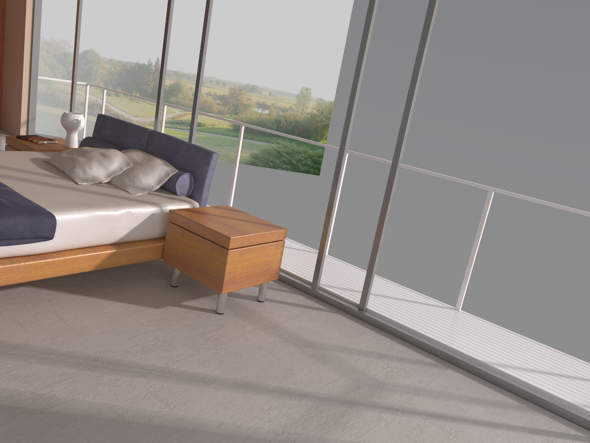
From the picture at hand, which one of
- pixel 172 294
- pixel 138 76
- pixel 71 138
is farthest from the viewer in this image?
pixel 138 76

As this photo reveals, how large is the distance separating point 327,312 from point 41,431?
6.91 ft

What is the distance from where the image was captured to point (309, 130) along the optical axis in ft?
80.6

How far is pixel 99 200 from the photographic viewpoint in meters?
3.46

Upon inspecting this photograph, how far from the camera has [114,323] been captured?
120 inches

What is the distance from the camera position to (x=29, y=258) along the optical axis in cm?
297

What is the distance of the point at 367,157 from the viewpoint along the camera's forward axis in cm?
446

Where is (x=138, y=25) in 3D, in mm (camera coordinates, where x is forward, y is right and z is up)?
(21901, -6705, 8384)

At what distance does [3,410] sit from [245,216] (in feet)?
6.55

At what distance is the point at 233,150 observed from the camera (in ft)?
79.3

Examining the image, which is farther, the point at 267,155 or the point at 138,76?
the point at 267,155

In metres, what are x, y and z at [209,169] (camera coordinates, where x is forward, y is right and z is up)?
(3.99, -0.67, 0.40)

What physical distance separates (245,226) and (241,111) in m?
21.0

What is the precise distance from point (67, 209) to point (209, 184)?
3.83ft

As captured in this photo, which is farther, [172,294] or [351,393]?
[172,294]

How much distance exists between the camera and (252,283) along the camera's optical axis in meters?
3.51

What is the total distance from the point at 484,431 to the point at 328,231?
68.2 inches

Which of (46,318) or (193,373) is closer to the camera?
(193,373)

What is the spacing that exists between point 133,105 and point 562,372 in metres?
22.2

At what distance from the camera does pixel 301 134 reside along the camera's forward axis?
24553 mm

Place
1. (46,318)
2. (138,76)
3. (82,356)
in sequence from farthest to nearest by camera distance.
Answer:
(138,76), (46,318), (82,356)

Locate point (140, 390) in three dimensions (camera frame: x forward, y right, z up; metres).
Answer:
(2.47, -0.75, -0.82)

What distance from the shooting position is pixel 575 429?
2.84 metres
